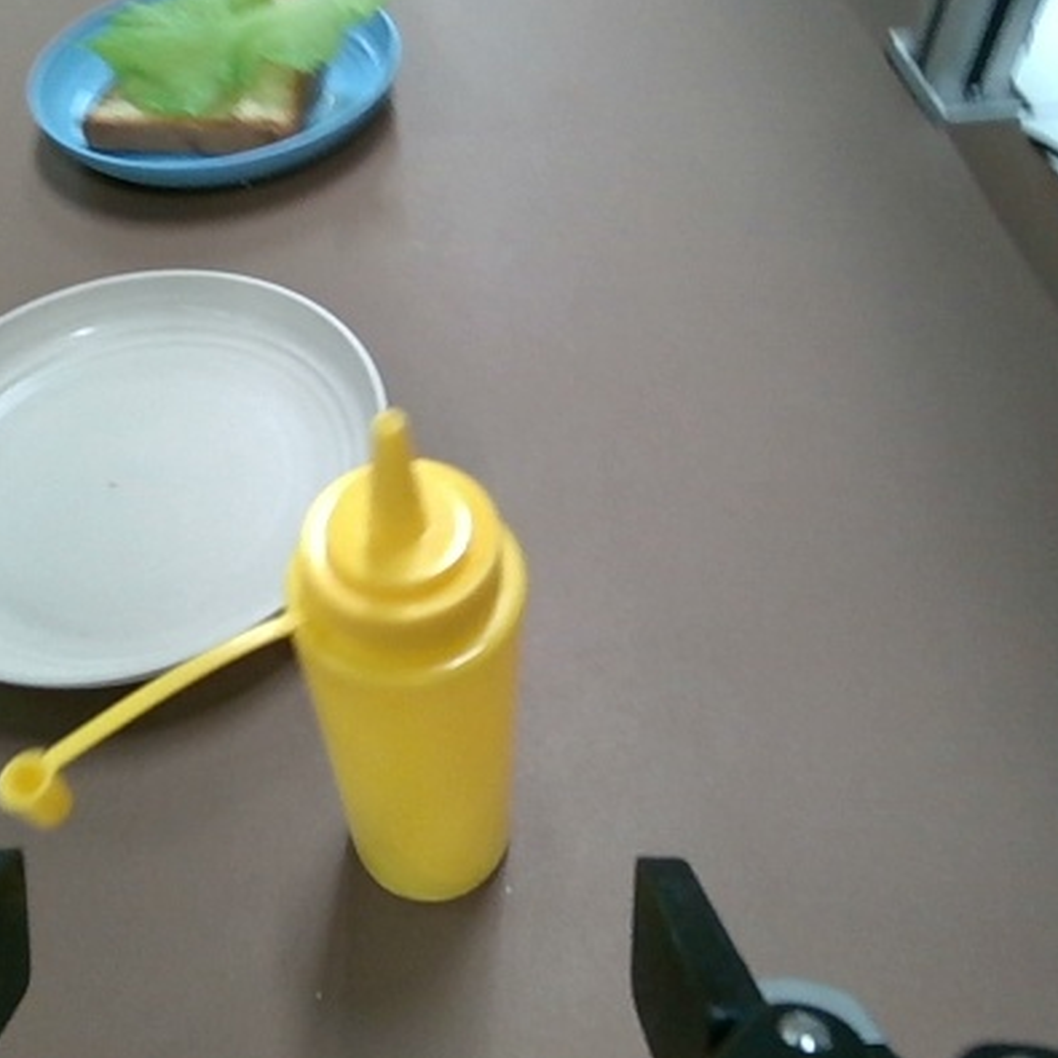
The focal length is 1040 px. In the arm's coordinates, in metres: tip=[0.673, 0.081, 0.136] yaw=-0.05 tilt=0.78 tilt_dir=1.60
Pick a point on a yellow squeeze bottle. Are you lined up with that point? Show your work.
Yellow squeeze bottle: at (405, 571)
Where the gripper would land if lowered vertically: (408, 1045)
Offset right in the picture: about 0.013 m
Offset up in the picture: about 0.048 m
Picture right, in the arm's axes = (cos(yaw), sin(yaw)) = (cos(-0.05), sin(-0.05)) = (0.999, -0.050)
Picture up, in the arm's axes = (-sin(yaw), cos(yaw)) = (0.050, 0.999)
Move = offset right * picture right + offset up * picture up = 0.013 * (0.999, -0.050) + 0.048 * (0.050, 0.999) = (0.015, 0.047) m
Target = tip + move = (0.673, 0.081) + (0.015, 0.047) = (0.688, 0.128) m
Distance to move = sqrt(0.015^2 + 0.047^2) = 0.049 m
Lined up (within 0.02 m)? 0.049 >= 0.02, so no
